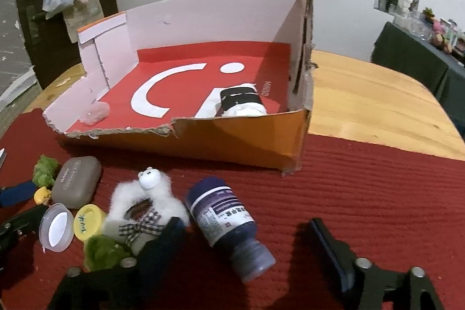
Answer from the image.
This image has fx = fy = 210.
[request] Would a right-to-left scan of this photo reach the dark blue bottle at (228, 223) before the white fluffy animal toy?
[reply] Yes
[request] If I want to set a napkin beside the white fluffy animal toy on the side away from the dark blue bottle at (228, 223), which side of the white fluffy animal toy is that in the image, right or left?
[reply] Left
